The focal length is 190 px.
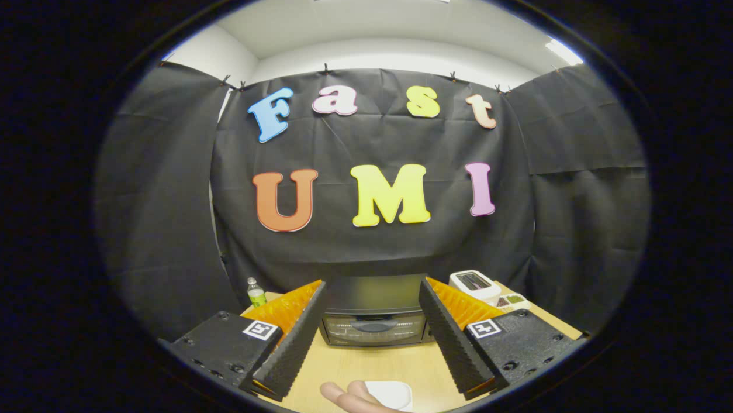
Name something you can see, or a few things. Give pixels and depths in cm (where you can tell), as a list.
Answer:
- wooden tabletop (374, 360)
- toaster oven (373, 313): 36.7 cm

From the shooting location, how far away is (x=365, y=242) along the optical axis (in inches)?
30.64

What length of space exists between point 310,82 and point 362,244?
1.035 metres

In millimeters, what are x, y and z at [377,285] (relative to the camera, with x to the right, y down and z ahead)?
(32, 265, 519)

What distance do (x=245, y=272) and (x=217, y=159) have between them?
0.669 metres

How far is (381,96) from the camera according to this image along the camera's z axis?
86.3cm

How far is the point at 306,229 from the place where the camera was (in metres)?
0.776

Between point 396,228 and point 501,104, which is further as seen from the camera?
point 501,104

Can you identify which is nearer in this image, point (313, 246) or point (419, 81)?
point (313, 246)

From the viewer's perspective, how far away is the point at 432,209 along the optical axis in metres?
0.809

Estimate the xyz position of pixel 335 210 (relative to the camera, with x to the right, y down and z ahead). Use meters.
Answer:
(-0.131, 0.021, 0.797)

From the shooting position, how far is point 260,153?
2.643 feet

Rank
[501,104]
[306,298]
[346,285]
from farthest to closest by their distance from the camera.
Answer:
[501,104]
[346,285]
[306,298]

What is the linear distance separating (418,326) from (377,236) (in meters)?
0.464

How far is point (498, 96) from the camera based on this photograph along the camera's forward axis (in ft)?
2.993

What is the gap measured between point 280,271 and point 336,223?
362 millimetres

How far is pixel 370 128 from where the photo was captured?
860 mm

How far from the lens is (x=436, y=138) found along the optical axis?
2.881 feet
